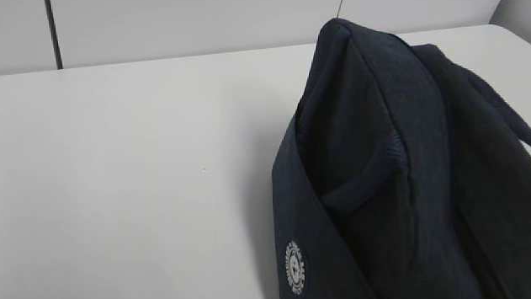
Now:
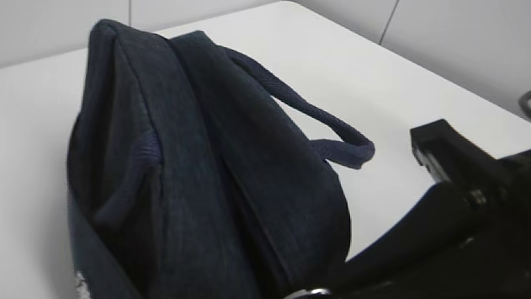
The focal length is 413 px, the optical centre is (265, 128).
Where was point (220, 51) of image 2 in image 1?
[457, 71]
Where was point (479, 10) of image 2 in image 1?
out of view
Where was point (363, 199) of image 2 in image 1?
out of view
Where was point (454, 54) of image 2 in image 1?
out of view
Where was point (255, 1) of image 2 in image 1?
[458, 20]
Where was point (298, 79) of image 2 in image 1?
hidden
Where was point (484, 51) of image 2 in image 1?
out of view
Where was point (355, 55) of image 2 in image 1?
out of view
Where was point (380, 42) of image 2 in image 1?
out of view
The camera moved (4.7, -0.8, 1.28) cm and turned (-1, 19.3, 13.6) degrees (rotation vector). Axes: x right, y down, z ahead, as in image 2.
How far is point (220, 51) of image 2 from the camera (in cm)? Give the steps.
Same point in image 1: (457, 71)
Lens distortion: small
Without the rotation = (457, 71) rotated by (1, -19.3, -13.6) degrees = (290, 44)
Parallax in x = 290 - 220 = 70 px
Pixels from centre = 290 - 265 = 25 px
Depth = (focal length * move right - pixels from centre * move ahead) / parallax = (413 * 4.7 - 25 * 1.28) / 70 = (1941.1 - 32) / 70 = 1909.1 / 70 = 27.3 cm
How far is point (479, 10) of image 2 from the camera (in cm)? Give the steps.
Same point in image 1: out of view, so can't triangulate
Estimated depth ~ 67.5 cm
